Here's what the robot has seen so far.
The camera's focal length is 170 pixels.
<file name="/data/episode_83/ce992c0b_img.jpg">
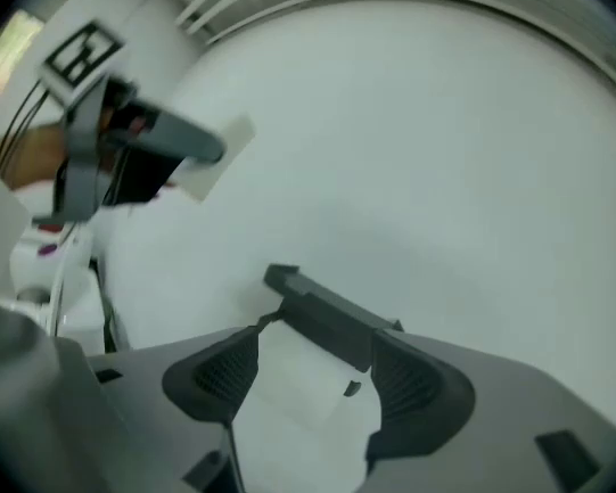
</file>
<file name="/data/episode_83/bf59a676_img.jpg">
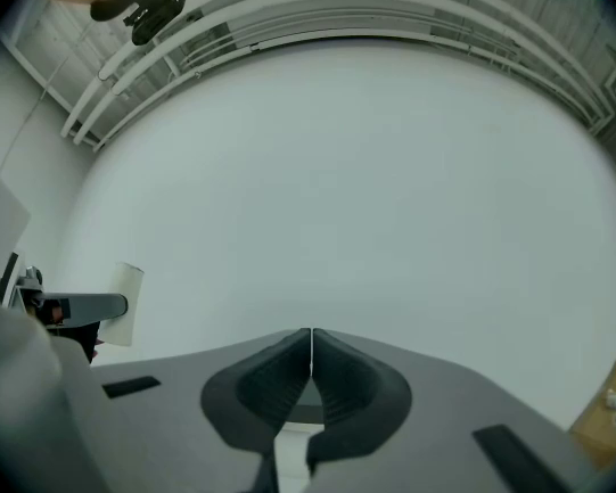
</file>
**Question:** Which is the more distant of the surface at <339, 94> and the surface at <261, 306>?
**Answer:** The surface at <339, 94>

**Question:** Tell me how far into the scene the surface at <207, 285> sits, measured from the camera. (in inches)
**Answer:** 12.3 inches

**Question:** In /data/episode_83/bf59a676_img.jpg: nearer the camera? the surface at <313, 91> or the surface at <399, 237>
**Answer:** The surface at <399, 237>

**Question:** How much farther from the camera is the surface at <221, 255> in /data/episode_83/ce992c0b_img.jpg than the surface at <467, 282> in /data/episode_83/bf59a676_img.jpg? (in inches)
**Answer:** 4.7 inches

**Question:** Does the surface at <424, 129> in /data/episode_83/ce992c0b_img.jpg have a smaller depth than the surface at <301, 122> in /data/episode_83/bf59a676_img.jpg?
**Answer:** Yes

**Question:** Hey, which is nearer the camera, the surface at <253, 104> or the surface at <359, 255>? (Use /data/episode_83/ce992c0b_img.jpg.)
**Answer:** The surface at <359, 255>

